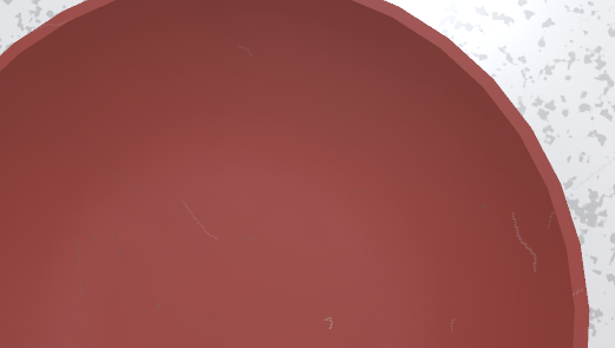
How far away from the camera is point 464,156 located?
0.180 metres

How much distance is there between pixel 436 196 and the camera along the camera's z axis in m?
0.186

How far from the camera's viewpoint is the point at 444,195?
0.607 ft

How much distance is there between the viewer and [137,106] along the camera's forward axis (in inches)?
7.70

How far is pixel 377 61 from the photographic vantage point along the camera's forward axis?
18.3cm

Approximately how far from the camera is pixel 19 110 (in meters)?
0.185

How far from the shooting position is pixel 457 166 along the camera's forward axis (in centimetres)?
18.1

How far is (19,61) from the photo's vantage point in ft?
0.589

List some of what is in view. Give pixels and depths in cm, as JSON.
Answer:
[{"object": "bowl", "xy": [229, 255], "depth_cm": 19.5}]
